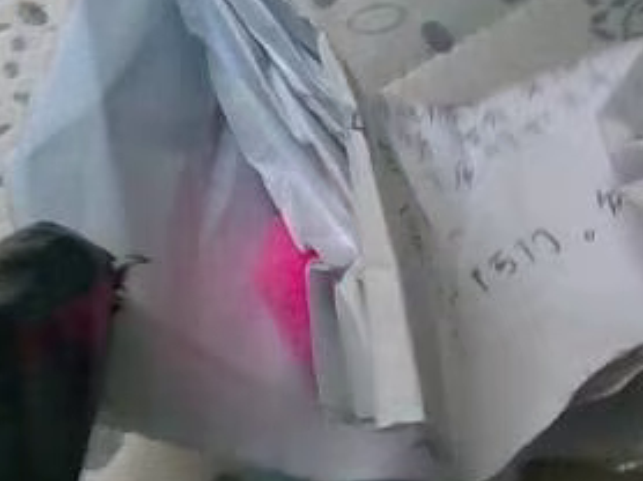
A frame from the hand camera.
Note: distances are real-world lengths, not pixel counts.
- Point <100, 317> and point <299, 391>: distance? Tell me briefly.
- Somewhere around 2.7 centimeters.
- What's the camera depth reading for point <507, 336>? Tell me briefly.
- 10.8 centimeters.
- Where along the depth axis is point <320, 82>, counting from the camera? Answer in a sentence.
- It's roughly 11.2 centimeters from the lens.
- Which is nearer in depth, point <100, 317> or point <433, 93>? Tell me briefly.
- Point <100, 317>, I think.
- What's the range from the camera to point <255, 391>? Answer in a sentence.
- The depth is 11.2 centimeters.
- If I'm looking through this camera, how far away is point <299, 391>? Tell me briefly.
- Looks like 11.3 centimeters.
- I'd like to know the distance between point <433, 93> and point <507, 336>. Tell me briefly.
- About 7.3 centimeters, straight-line.
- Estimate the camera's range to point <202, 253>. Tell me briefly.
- 11.2 centimeters.
